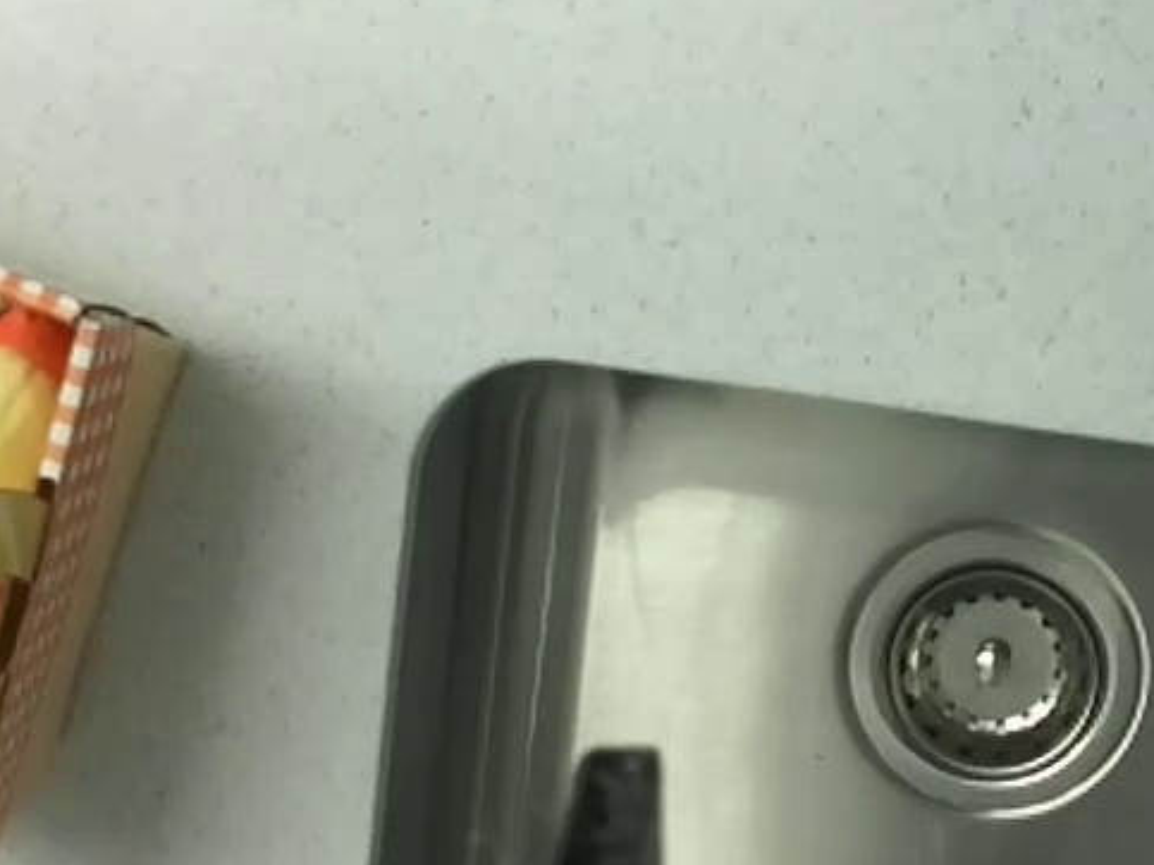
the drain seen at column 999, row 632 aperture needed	115 mm
